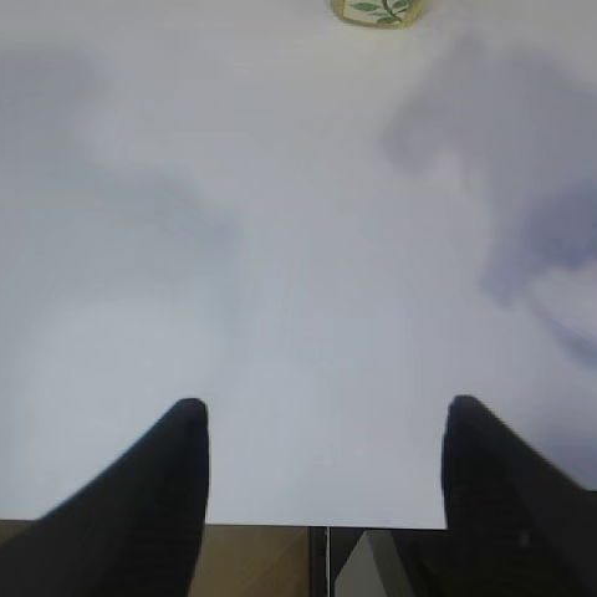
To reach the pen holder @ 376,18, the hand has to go right.
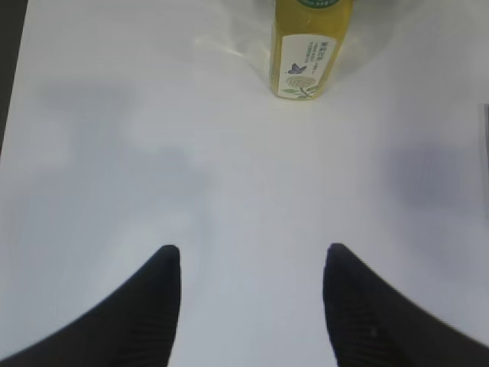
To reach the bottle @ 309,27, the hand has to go right.
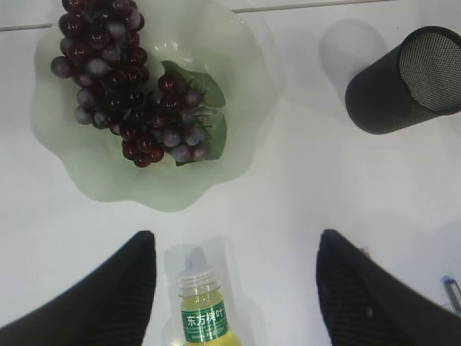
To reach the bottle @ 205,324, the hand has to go left.
